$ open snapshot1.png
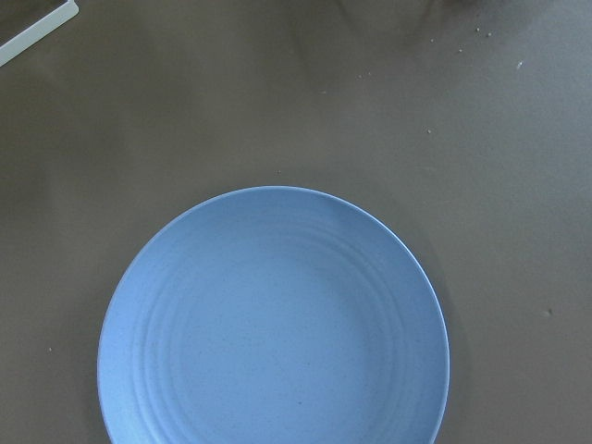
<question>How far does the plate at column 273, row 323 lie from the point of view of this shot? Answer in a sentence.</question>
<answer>It's roughly 0.305 m from the lens.</answer>
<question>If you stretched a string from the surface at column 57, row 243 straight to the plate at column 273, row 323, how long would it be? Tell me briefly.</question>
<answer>Close to 0.165 m.</answer>
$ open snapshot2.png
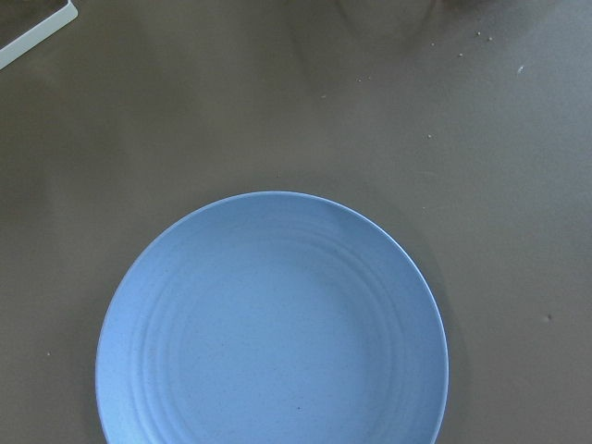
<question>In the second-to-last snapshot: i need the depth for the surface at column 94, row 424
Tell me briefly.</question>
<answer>Approximately 0.291 m.</answer>
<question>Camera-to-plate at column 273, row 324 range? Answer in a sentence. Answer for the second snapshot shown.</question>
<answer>The depth is 0.305 m.</answer>
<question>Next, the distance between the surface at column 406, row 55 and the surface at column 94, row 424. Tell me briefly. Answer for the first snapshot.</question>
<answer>Approximately 0.359 m.</answer>
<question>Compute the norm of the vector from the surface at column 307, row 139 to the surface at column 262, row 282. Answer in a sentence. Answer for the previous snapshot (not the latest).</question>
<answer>The distance is about 0.114 m.</answer>
